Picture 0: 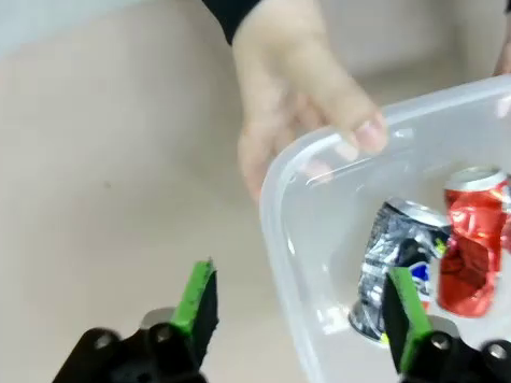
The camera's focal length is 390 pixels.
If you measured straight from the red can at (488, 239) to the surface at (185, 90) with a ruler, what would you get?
About 0.308 meters apart.
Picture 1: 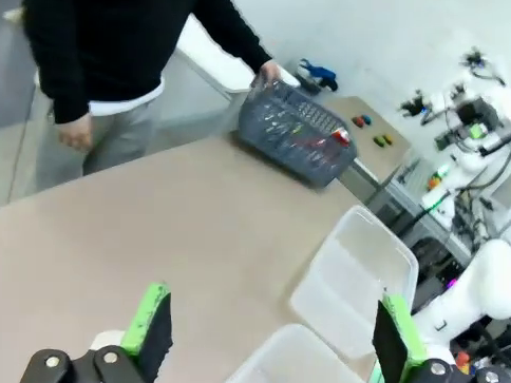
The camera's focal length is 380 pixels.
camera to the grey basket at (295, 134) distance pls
Depth: 0.922 meters.
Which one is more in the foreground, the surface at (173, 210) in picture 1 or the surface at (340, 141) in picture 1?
That would be the surface at (173, 210) in picture 1.
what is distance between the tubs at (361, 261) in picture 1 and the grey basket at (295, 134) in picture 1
Around 0.344 meters.
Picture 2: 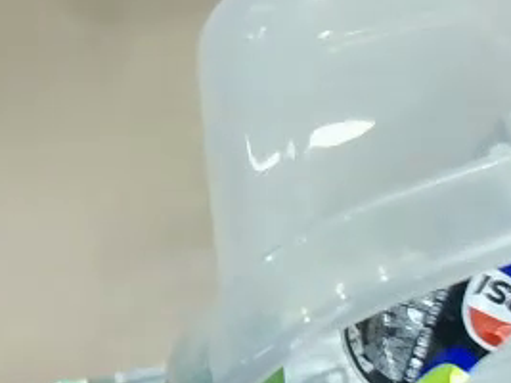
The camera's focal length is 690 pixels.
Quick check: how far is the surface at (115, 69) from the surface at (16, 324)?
My estimate is 0.188 meters.
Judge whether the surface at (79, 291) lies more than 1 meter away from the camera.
No
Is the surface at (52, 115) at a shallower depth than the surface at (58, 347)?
Yes
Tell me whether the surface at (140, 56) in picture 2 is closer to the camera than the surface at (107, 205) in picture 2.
Yes
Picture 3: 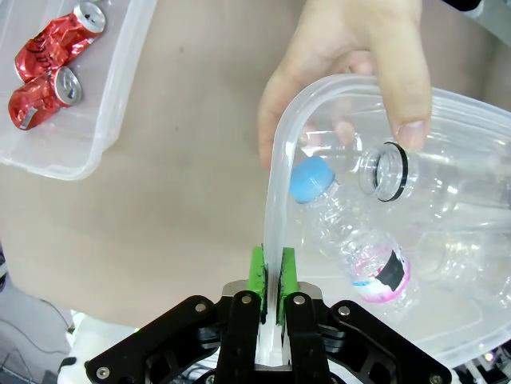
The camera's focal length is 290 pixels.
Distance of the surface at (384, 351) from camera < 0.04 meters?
No
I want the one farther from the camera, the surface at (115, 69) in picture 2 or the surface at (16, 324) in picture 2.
The surface at (16, 324) in picture 2 is more distant.
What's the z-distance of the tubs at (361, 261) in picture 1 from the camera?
Its depth is about 0.868 meters.
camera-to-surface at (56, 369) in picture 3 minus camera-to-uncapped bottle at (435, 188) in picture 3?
Something like 1.363 meters.
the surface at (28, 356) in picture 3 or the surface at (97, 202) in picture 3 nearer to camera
The surface at (97, 202) in picture 3 is closest.
